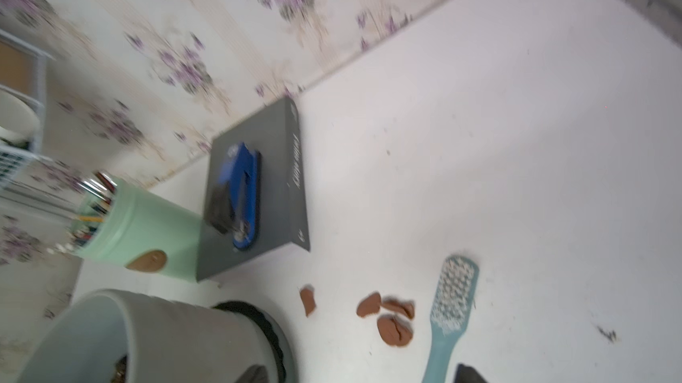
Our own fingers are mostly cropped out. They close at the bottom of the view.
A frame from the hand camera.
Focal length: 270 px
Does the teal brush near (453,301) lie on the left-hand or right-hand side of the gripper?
right

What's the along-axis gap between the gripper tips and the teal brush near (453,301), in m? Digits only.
0.142

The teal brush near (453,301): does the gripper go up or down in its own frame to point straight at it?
down

